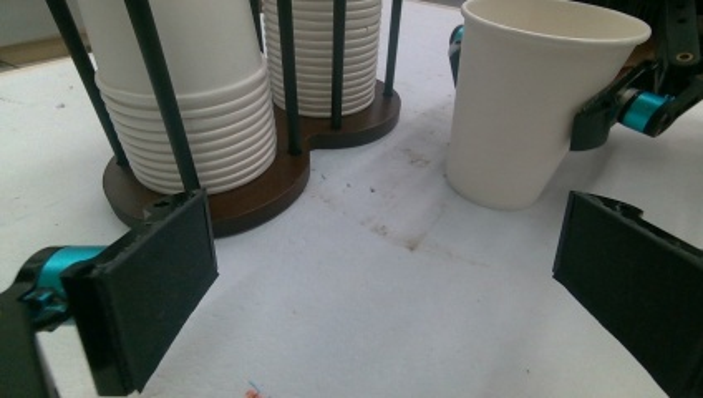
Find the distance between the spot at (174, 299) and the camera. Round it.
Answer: 8cm
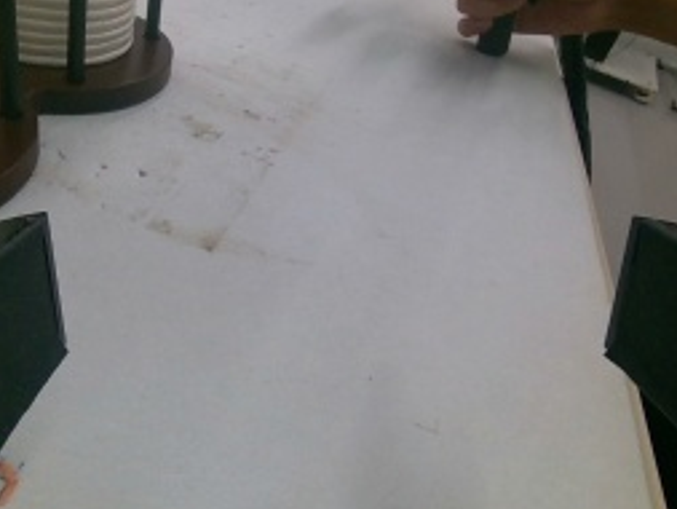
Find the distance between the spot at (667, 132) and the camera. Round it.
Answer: 246cm
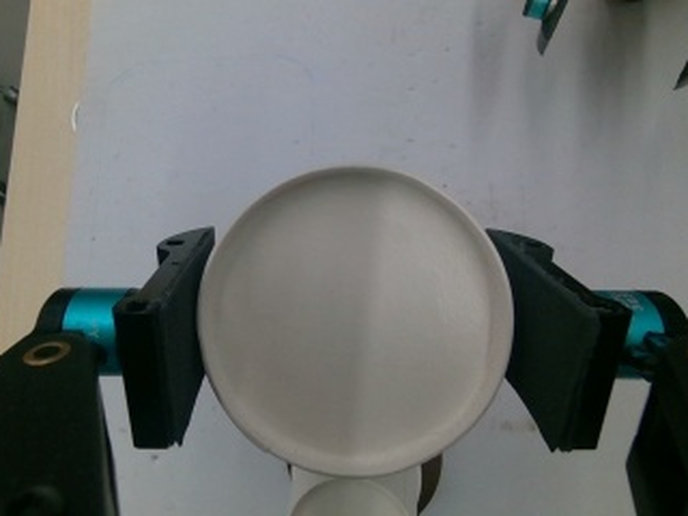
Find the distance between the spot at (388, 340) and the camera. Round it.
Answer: 8cm
